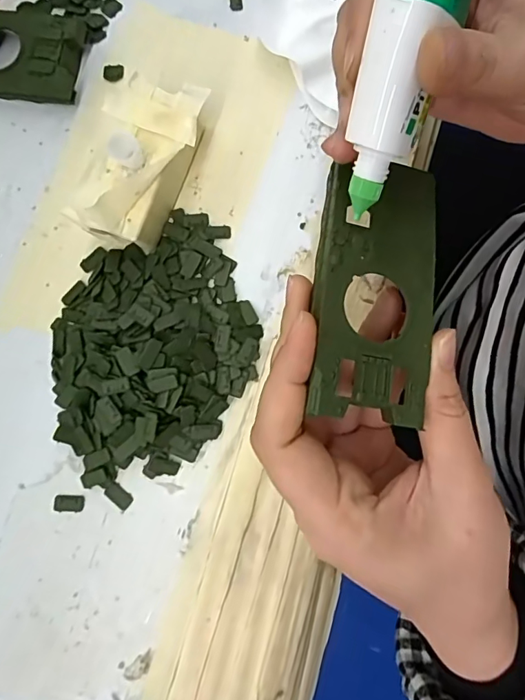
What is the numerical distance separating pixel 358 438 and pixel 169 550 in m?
0.122

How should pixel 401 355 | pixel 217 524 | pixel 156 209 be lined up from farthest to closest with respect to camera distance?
1. pixel 217 524
2. pixel 156 209
3. pixel 401 355

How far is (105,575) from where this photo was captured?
0.890 feet

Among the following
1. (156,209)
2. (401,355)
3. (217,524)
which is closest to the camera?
(401,355)

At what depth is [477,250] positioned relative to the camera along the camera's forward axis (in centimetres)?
39.2

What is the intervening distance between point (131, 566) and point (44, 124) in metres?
0.240

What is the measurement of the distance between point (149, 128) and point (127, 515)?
19.4cm

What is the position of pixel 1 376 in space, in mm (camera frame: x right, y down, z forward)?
(-131, 7, 271)

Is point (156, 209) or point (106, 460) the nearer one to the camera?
point (156, 209)

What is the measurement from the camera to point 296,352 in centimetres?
16.3

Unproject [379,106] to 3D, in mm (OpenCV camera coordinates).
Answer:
(38, -80, 136)

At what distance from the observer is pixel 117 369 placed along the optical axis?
247mm

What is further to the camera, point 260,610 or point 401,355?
point 260,610

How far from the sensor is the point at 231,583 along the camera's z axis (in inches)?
10.10

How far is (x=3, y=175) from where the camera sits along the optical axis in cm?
26.8

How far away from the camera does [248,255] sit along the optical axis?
0.256 m

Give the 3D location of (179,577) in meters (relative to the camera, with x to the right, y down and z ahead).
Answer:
(-0.036, 0.103, 0.266)

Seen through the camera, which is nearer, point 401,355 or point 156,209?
point 401,355

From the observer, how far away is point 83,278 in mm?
265

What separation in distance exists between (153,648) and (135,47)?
0.316m

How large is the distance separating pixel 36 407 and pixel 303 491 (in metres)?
0.163

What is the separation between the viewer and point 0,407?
27.2 centimetres

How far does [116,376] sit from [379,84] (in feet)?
0.596
